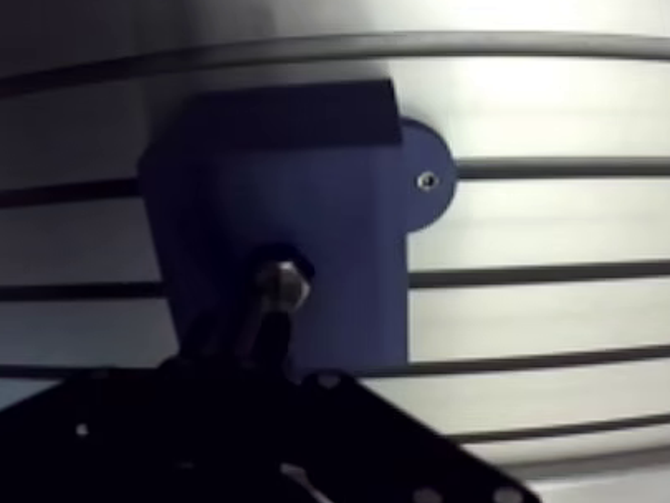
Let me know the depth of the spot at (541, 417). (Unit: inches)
12.1in
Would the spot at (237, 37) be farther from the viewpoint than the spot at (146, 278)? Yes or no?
no
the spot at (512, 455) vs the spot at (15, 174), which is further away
the spot at (512, 455)
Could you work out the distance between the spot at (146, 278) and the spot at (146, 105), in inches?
3.2in
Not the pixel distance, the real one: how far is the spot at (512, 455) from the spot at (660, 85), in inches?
8.2in
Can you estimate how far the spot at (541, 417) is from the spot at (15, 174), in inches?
11.0in
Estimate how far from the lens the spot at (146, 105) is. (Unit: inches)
9.2in
